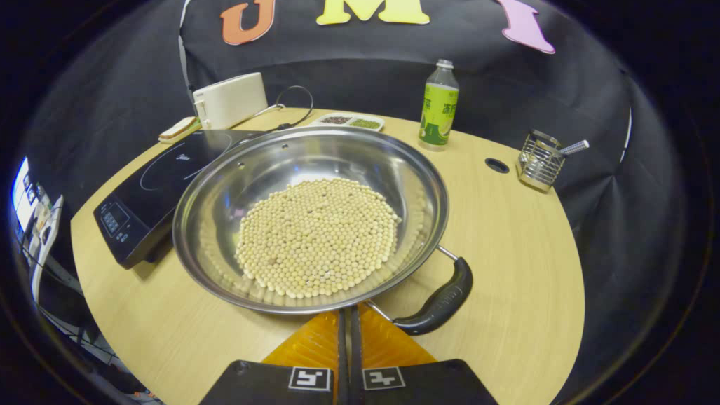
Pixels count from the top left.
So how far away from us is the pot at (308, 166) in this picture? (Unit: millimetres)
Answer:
280 millimetres.
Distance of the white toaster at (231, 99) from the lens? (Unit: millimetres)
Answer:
463 millimetres.
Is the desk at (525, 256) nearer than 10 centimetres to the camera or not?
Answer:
No.
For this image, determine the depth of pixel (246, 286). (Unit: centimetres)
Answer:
16.5 centimetres.
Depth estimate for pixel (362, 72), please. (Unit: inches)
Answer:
22.5 inches.
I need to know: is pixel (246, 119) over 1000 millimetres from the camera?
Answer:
No.
